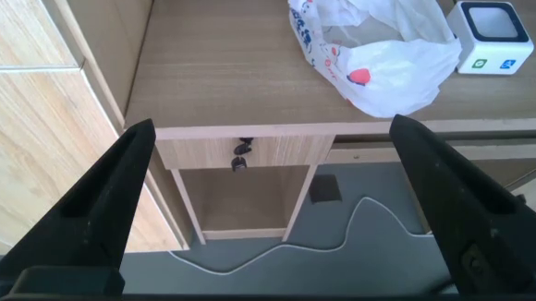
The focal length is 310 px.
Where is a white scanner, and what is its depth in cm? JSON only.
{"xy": [493, 32], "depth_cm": 48.1}
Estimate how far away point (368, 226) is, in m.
1.093
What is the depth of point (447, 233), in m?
0.095
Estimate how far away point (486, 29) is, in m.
0.484
